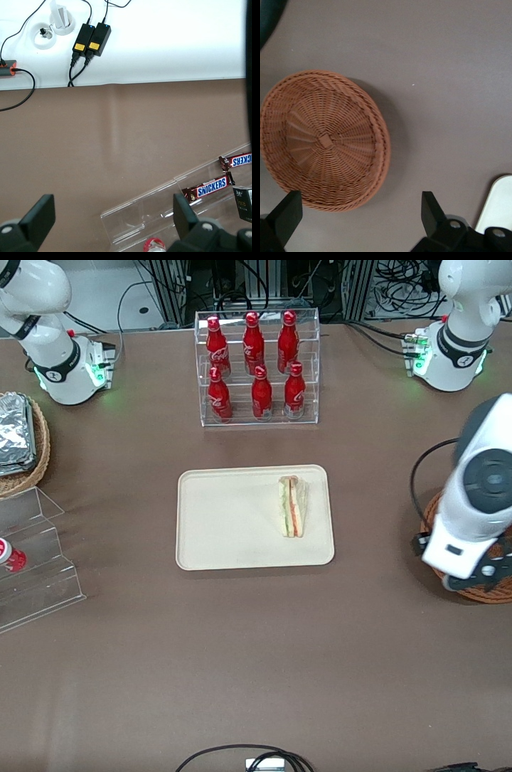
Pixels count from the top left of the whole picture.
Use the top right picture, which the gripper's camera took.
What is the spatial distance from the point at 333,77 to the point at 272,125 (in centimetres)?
19.3

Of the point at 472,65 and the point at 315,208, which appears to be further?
the point at 315,208

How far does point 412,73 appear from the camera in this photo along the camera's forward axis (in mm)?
383

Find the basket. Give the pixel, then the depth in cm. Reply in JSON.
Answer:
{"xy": [324, 139], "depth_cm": 43.4}

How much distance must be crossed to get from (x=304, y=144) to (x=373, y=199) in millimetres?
199

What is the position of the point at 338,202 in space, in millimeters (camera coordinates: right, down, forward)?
(-102, 163, 424)

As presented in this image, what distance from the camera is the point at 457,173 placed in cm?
40.3

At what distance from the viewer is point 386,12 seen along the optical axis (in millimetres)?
372

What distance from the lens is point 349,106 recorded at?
16.05 inches

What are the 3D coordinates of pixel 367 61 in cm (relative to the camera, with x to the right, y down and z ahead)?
(-3.6, -12.6, 39.6)

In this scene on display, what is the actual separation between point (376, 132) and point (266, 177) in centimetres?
35.0

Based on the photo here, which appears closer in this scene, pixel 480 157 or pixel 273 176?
pixel 480 157

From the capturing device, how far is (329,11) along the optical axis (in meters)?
0.393

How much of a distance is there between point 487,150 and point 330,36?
373mm

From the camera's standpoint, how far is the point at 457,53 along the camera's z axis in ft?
1.180

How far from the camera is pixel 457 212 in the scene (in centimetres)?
41.9

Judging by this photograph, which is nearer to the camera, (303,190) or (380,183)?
(380,183)

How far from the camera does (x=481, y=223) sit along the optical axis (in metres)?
0.407
